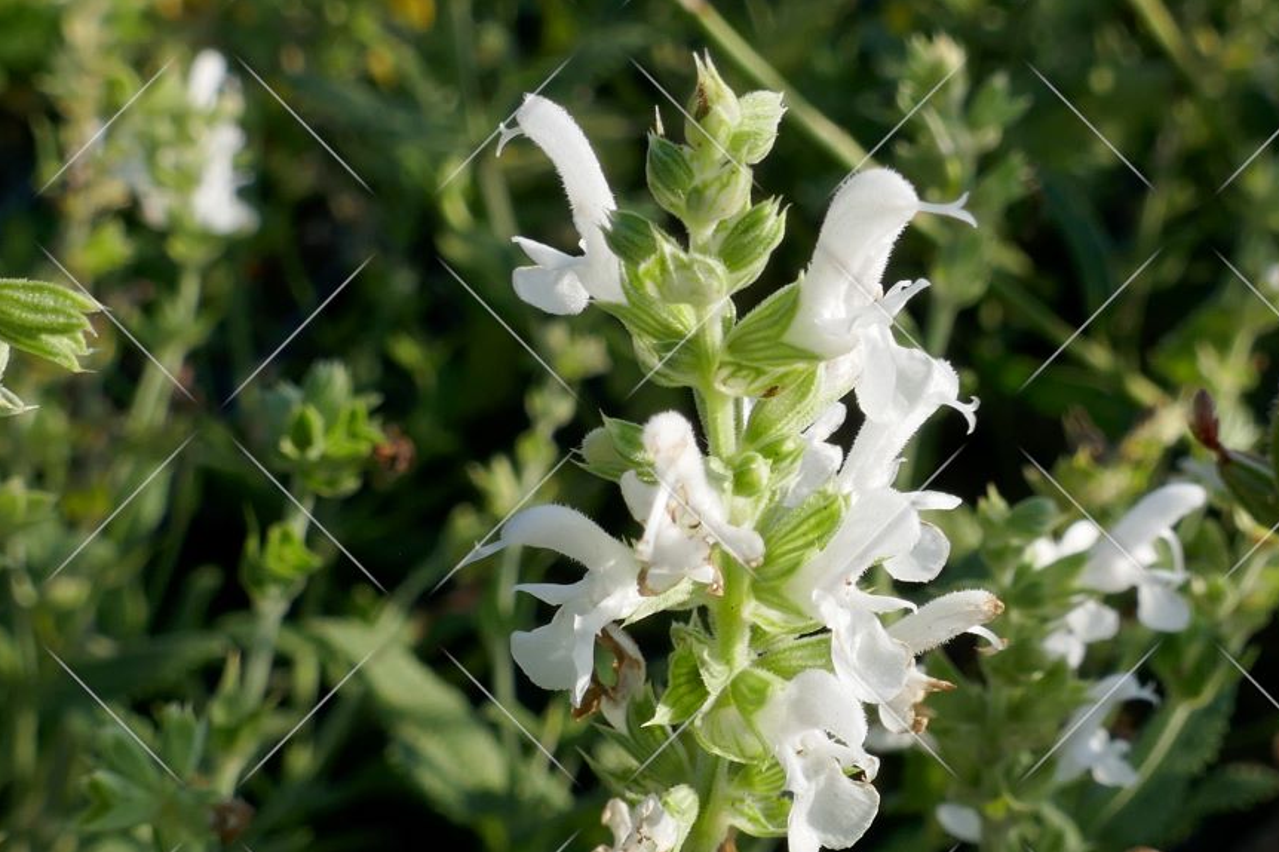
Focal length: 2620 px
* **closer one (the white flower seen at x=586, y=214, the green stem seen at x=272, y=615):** The white flower
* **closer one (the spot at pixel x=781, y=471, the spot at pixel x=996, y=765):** The spot at pixel x=781, y=471
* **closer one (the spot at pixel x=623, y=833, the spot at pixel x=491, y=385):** The spot at pixel x=623, y=833
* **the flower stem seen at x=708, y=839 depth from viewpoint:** 19.9 centimetres
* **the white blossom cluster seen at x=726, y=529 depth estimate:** 18.6 centimetres
